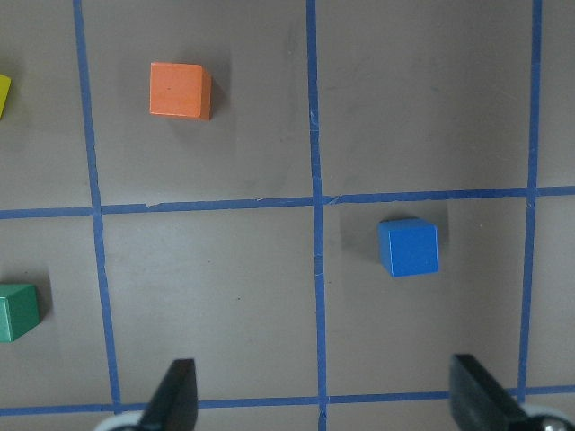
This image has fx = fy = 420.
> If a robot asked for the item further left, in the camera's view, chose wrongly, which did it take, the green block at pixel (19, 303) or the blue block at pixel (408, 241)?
the blue block
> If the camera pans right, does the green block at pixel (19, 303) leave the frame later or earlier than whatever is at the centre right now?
earlier
